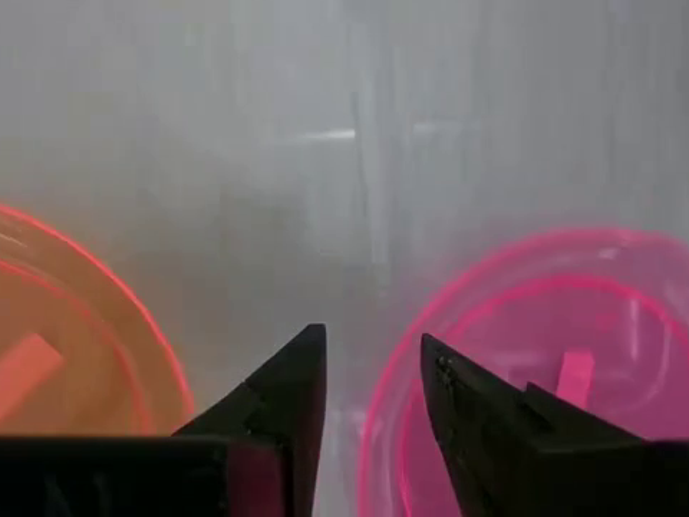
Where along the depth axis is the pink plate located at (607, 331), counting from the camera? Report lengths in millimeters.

Relative to the camera, the pink plate located at (607, 331) sits at a depth of 177 millimeters.

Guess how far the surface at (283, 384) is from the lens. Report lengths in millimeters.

The z-distance from the camera to the surface at (283, 384) is 74 millimeters.

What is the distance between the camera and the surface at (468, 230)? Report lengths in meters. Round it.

The range from the camera to the surface at (468, 230) is 0.17 meters.

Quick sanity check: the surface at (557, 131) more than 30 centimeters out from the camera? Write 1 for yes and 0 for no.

0

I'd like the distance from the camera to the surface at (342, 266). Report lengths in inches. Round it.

The surface at (342, 266) has a depth from the camera of 6 inches.

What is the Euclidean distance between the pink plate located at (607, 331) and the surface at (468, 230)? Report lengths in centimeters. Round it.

Measured point to point, the pink plate located at (607, 331) and the surface at (468, 230) are 7 centimeters apart.

